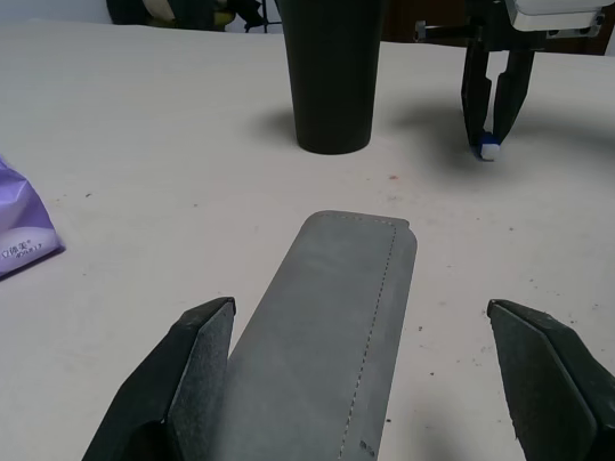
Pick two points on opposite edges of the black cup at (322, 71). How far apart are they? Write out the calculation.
Physical size ~ 6.5 cm
Edge pixels: (289, 71), (375, 71)
Size in pixels = 375 - 289 = 86 px
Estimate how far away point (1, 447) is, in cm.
15.7
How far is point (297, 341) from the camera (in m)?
0.17
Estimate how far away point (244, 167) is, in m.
0.34
